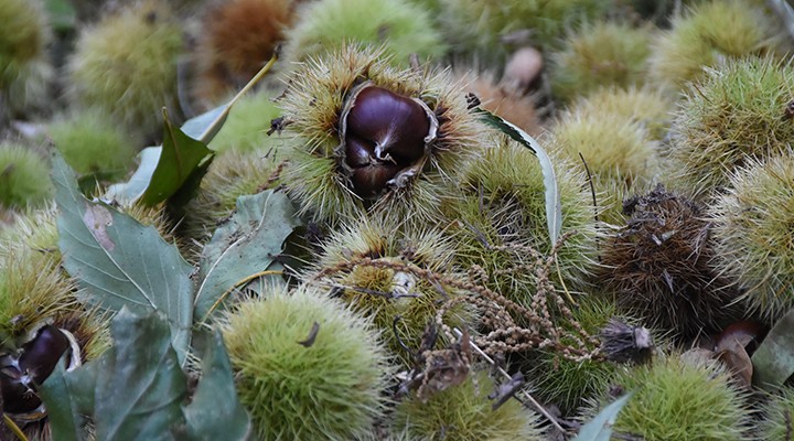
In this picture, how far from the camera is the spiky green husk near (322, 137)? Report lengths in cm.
Estimated at 37.8 cm.
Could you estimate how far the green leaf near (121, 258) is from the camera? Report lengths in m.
Approximately 0.368 m.
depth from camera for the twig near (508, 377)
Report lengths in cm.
The twig near (508, 377) sits about 34.2 cm away.
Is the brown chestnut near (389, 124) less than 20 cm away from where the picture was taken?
no
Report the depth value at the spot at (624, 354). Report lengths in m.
It's about 0.345 m away.
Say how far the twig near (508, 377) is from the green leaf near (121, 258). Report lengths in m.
Roughly 0.124 m.
